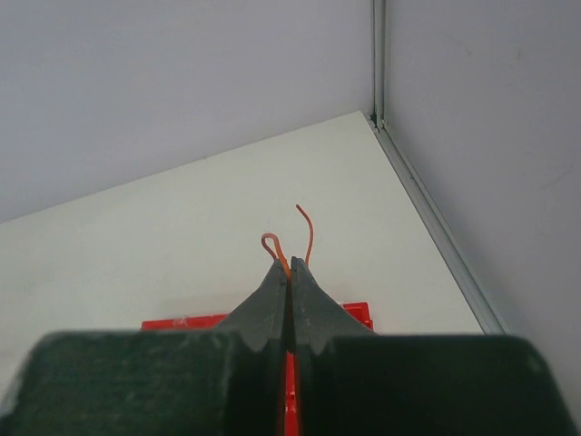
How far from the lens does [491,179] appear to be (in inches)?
19.61

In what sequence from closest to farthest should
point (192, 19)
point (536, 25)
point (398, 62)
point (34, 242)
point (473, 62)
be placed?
point (536, 25) → point (473, 62) → point (192, 19) → point (398, 62) → point (34, 242)

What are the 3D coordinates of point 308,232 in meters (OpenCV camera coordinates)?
(0.033, 0.018, 0.703)

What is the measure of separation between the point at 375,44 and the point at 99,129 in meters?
0.61

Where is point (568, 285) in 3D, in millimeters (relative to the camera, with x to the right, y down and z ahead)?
(322, 73, 407)

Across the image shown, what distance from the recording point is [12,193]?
0.84 metres

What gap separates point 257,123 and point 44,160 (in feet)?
1.59

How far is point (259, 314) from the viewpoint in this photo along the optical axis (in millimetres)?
86

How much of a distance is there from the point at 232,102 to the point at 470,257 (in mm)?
572

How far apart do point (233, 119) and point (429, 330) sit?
1.963 ft

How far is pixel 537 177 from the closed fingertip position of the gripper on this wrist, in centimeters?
39.0

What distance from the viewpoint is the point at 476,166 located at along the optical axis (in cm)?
52.9

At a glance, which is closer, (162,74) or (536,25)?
(536,25)

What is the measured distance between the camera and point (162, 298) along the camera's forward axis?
0.68 m

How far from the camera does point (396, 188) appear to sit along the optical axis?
2.371ft

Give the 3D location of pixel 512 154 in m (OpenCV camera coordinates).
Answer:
(0.274, -0.085, 0.436)

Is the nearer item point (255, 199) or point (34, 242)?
point (255, 199)

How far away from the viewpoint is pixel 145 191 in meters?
0.86

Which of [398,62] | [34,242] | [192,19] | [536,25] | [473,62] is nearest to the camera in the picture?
[536,25]

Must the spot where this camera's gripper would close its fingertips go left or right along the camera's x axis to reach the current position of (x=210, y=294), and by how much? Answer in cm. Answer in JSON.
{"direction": "left", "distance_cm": 15.2}

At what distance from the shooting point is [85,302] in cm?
70.8

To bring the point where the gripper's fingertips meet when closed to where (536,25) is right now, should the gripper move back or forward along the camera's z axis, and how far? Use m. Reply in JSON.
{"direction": "forward", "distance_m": 0.196}

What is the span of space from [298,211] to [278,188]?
81mm

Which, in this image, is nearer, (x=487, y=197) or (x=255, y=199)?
(x=487, y=197)

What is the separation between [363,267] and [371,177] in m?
0.21

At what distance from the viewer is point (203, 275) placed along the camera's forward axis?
0.69 meters

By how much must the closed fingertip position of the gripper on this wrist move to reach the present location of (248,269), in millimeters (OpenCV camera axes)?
(-82, 71, 531)
